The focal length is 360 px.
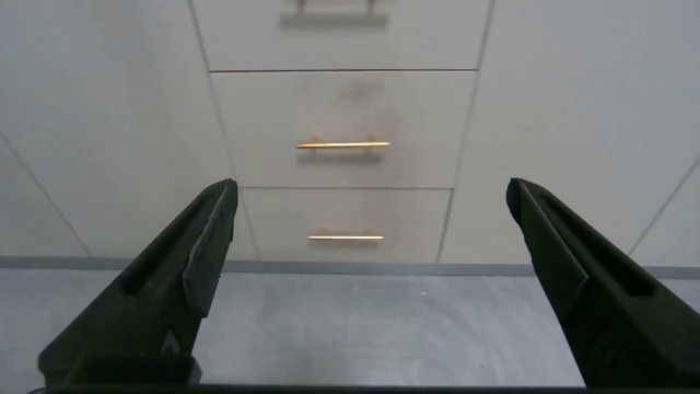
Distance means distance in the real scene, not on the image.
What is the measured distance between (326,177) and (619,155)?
0.544 meters

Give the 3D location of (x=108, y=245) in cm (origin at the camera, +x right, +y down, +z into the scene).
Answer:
(-57.2, 12.1, 85.2)

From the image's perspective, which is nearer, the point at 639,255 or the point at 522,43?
the point at 522,43

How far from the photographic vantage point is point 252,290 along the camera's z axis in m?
0.836

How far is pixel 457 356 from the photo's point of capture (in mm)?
724

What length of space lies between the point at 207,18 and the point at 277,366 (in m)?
0.637

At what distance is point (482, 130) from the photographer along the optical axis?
61.5 centimetres

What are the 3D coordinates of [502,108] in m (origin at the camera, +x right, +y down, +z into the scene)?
(0.258, -0.143, 0.586)

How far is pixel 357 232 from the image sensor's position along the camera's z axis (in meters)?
0.799

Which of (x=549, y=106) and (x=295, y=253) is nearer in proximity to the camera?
(x=549, y=106)

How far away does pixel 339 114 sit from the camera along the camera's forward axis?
1.968 feet

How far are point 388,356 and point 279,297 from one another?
27.7 cm

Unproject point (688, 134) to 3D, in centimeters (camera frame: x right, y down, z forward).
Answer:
(59.6, -10.7, 61.3)

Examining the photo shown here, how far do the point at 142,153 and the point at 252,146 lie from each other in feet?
0.688

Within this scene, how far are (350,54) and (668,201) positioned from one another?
2.362ft

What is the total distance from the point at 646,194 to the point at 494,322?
401 millimetres

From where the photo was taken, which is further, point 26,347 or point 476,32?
point 26,347

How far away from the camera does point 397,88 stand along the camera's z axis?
567 millimetres

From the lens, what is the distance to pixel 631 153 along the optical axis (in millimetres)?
642

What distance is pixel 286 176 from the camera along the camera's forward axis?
2.275 feet

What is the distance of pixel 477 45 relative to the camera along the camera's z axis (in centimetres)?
52.0
